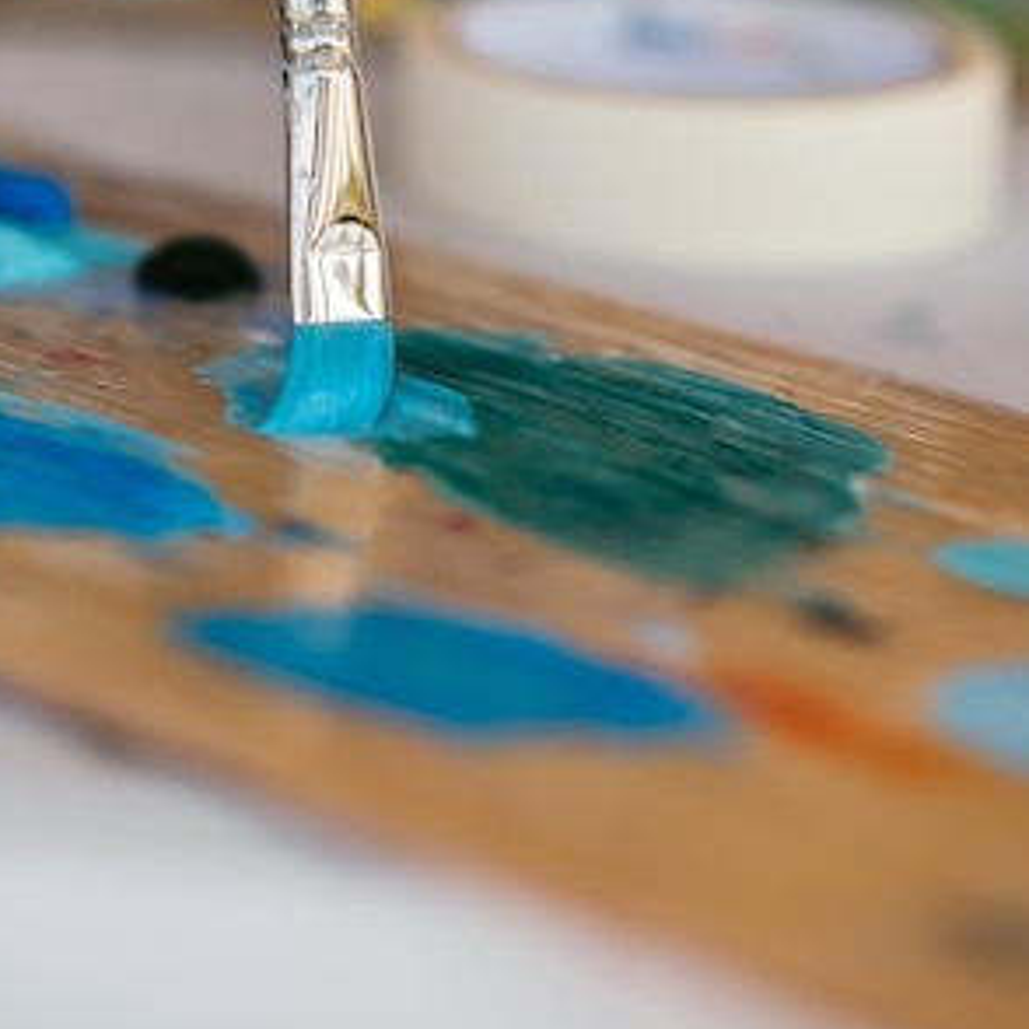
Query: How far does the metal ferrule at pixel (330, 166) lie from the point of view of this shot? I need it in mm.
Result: 640
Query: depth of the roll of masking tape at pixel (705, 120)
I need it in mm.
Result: 750
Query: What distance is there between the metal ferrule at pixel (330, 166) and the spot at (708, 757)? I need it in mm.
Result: 142
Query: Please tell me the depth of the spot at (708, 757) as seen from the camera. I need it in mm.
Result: 528
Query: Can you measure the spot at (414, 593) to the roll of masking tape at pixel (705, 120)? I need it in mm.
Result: 201
